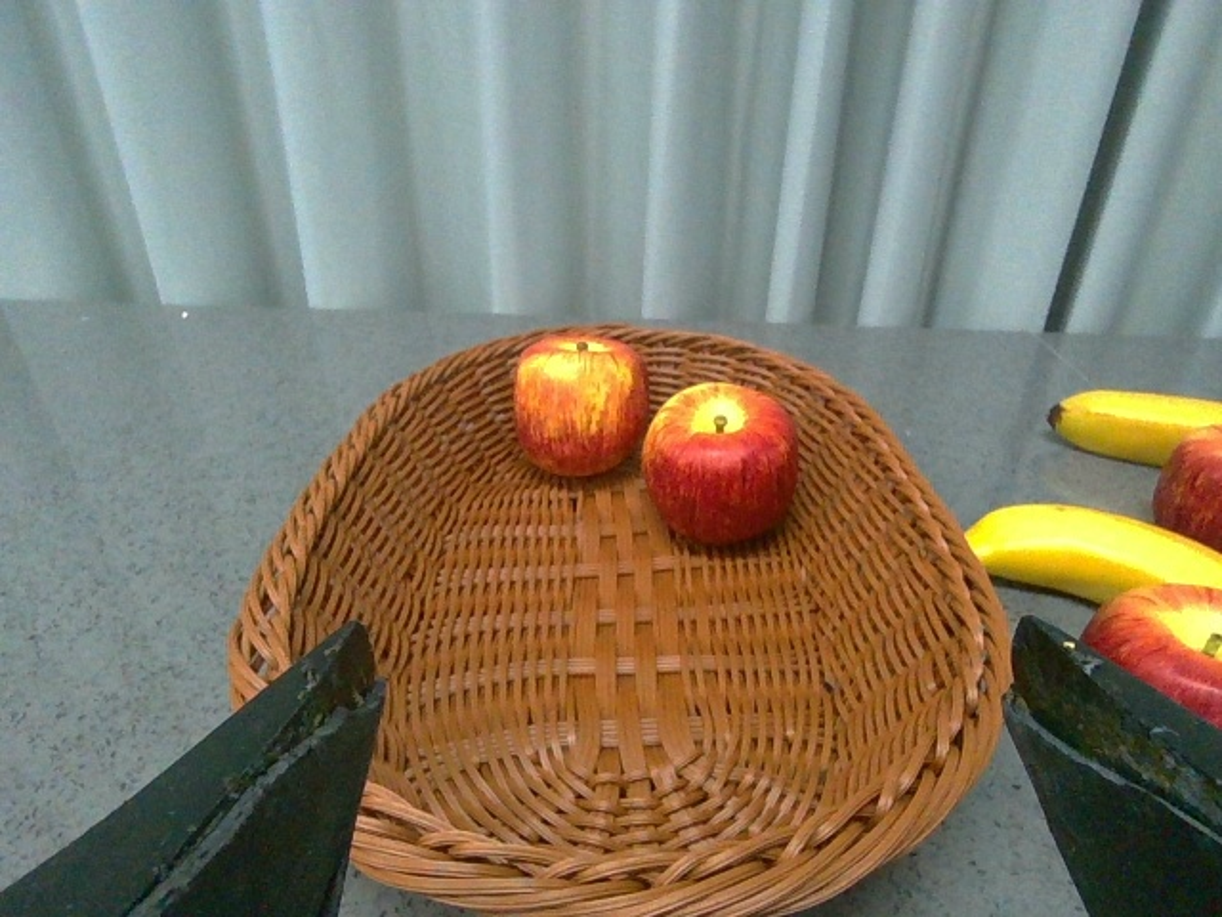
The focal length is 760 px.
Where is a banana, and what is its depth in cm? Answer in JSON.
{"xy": [1083, 553], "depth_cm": 32.8}
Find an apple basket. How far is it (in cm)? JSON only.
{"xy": [642, 721], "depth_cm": 26.5}
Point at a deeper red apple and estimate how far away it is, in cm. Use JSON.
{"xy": [1190, 478], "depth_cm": 35.0}
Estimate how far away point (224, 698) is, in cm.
28.5
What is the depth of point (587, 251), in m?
0.69
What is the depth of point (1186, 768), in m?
0.07
